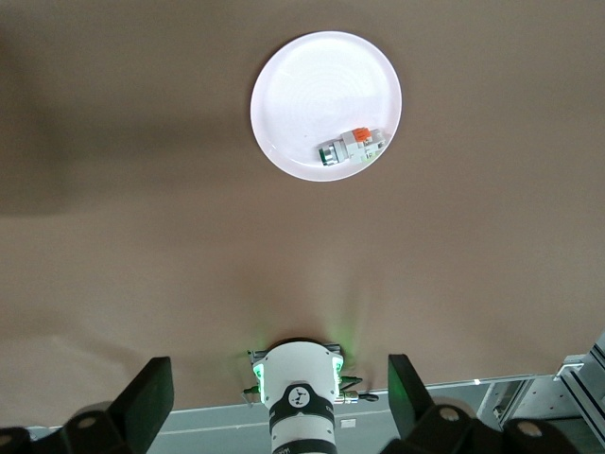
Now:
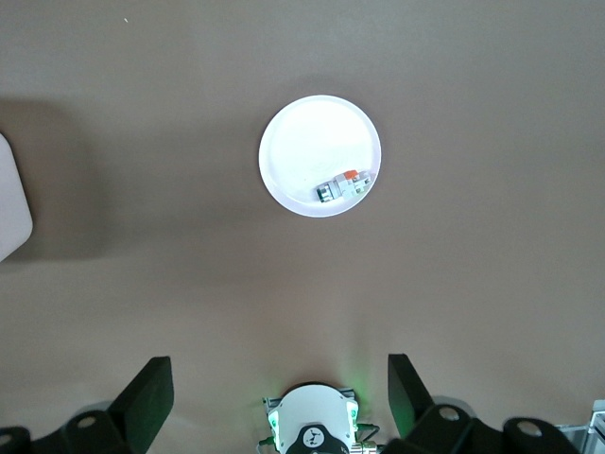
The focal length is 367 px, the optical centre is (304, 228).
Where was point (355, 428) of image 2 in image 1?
[339, 381]
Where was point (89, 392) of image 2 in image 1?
[64, 343]
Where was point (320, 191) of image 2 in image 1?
[324, 152]
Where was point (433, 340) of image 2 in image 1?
[425, 305]
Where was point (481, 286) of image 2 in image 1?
[485, 256]
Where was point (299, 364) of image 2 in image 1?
[285, 323]
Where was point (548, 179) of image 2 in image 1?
[585, 149]
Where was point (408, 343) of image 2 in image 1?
[400, 306]
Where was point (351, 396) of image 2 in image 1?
[336, 350]
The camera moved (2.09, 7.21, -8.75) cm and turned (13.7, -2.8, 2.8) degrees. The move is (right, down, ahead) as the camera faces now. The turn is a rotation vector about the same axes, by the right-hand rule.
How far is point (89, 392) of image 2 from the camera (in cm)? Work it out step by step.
Match in image 1: (64, 343)
Lens distortion: small
With the camera's turn undone = (64, 343) rotated by (-13.7, 2.8, -2.8) degrees = (72, 456)
Parallax in y = 456 − 392 = 64 px
Pixels from centre = 456 − 228 = 228 px
Depth = (focal length × move down − pixels from centre × move ahead) ÷ parallax = (367 × 7.21 − 228 × (-8.75)) ÷ 64 = (2646.07 − (-1995)) ÷ 64 = 4641.07 ÷ 64 = 72.5 cm
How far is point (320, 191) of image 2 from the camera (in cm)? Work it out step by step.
Match in image 1: (324, 152)
Lens distortion: small
With the camera's turn undone = (324, 152) rotated by (-13.7, 2.8, -2.8) degrees = (340, 239)
Parallax in y = 239 − 191 = 48 px
Pixels from centre = 239 − 228 = 11 px
Depth = (focal length × move down − pixels from centre × move ahead) ÷ parallax = (367 × 7.21 − 11 × (-8.75)) ÷ 48 = (2646.07 − (-96.25)) ÷ 48 = 2742.32 ÷ 48 = 57.1 cm
